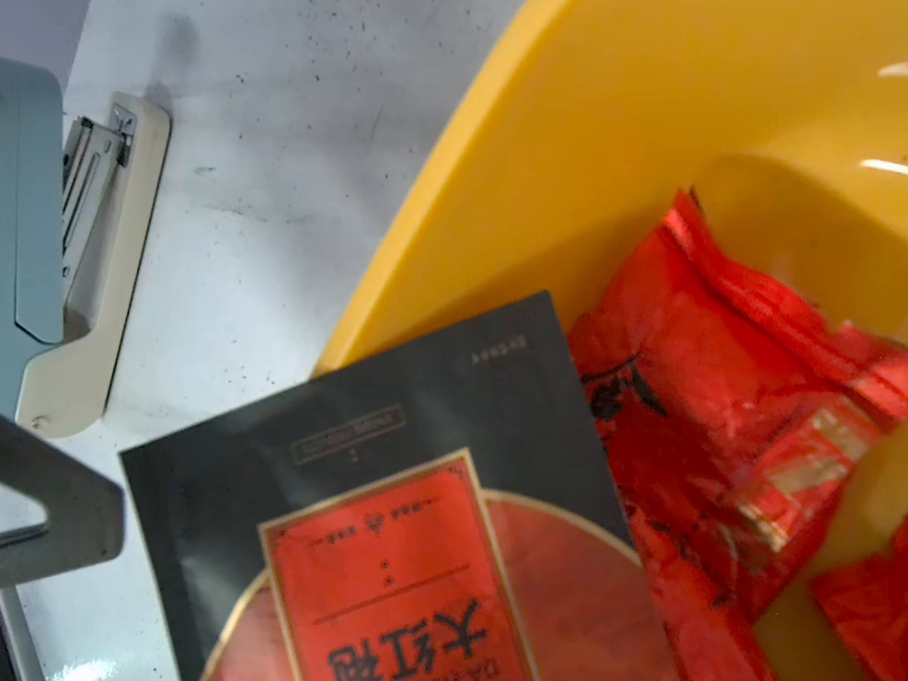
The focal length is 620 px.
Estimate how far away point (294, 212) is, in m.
0.223
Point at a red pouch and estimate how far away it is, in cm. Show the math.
Location: (741, 400)
Endpoints: (588, 313), (841, 492)
Size in the image = sqrt((841 - 588)^2 + (492 - 313)^2) = 310 px
True size ≈ 5.3 cm
Depth = focal length * true size / size in the image = 620 * 5.3 / 310 = 10.6 cm
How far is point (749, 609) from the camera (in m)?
0.111
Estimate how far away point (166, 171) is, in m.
0.278
